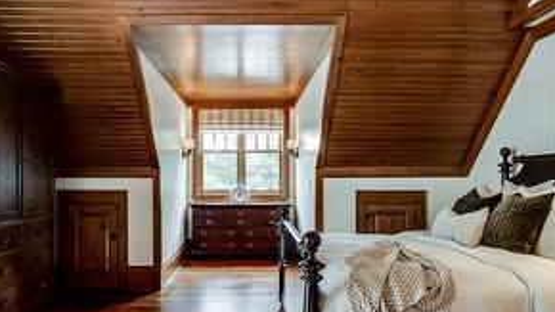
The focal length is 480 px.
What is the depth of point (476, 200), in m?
3.691
